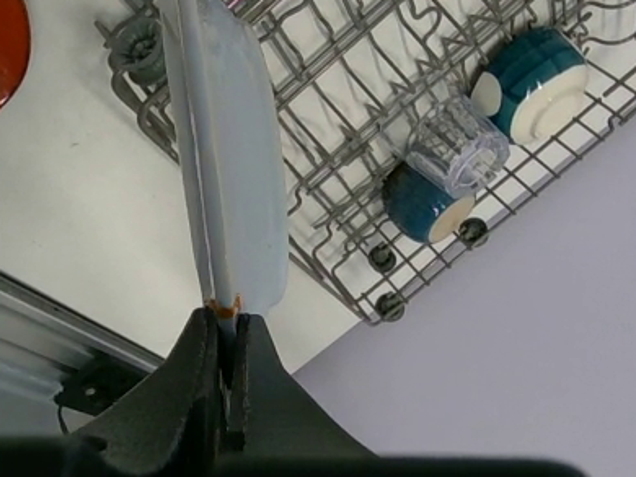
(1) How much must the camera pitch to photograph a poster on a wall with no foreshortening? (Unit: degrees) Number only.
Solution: 31
